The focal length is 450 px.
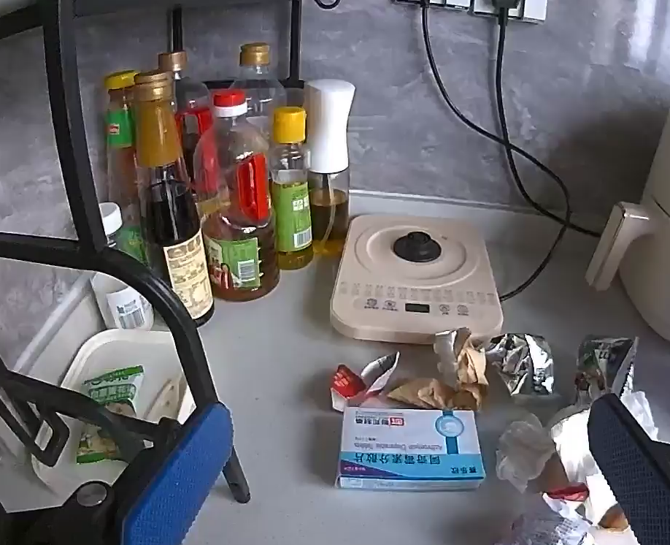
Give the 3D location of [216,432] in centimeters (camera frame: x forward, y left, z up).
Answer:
(10.2, 3.0, -3.8)

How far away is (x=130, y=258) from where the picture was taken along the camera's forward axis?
187 millimetres

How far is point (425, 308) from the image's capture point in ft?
1.41

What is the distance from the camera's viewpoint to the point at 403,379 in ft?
1.25

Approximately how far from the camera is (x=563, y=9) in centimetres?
41.3

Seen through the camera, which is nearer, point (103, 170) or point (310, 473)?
point (310, 473)

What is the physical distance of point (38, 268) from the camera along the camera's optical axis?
0.34 metres

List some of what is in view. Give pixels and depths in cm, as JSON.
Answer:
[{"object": "blue medicine box", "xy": [410, 451], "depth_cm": 30.2}]

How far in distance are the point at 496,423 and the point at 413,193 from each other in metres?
0.34

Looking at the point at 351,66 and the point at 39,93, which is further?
the point at 351,66

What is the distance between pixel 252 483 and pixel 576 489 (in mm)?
228

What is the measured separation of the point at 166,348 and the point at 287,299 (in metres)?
0.15

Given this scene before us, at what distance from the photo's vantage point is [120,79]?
0.35 meters

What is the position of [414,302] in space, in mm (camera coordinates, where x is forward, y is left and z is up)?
(438, -78, -29)

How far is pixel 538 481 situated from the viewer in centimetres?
29.0

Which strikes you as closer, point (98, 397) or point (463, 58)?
point (98, 397)

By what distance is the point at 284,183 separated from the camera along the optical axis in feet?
1.58

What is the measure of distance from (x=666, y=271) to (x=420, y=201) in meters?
0.32
